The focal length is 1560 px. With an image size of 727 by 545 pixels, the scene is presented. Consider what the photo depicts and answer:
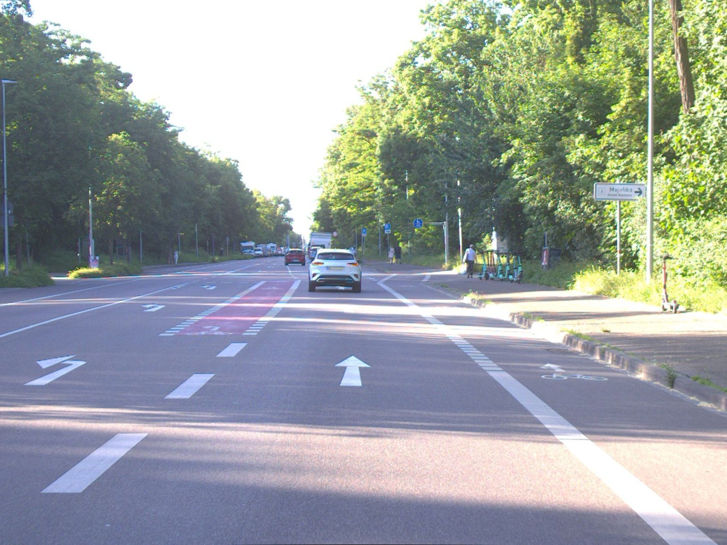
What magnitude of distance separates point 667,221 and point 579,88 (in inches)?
591

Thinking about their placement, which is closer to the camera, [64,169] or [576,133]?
[576,133]

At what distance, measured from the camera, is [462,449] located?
12.0 m

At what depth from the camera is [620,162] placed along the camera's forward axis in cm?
4845

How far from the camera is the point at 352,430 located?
13.1 m

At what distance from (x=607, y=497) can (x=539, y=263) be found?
54.1 meters

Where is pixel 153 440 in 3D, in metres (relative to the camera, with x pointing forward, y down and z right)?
(12.32, 1.32, -1.66)

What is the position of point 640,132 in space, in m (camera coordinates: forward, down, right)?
(51.87, -4.63, 9.23)

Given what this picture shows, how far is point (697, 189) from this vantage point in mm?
35726

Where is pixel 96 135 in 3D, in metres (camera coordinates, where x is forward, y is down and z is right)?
(68.13, -5.99, -11.72)

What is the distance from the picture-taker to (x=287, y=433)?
1275cm

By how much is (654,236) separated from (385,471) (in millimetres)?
34166

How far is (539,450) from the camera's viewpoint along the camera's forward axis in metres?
12.0

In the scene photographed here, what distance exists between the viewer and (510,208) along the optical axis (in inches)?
2670

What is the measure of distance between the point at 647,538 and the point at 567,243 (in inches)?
2003

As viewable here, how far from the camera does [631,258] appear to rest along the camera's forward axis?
48179 millimetres

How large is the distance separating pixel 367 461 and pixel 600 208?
3965 cm

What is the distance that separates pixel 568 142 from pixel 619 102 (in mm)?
2756

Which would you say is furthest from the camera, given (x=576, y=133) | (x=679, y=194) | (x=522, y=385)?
(x=576, y=133)

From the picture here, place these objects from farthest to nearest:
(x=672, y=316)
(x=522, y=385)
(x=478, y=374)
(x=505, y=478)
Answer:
(x=672, y=316), (x=478, y=374), (x=522, y=385), (x=505, y=478)

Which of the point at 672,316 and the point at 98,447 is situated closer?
the point at 98,447

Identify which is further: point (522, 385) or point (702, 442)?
point (522, 385)

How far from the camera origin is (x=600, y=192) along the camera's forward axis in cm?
5089
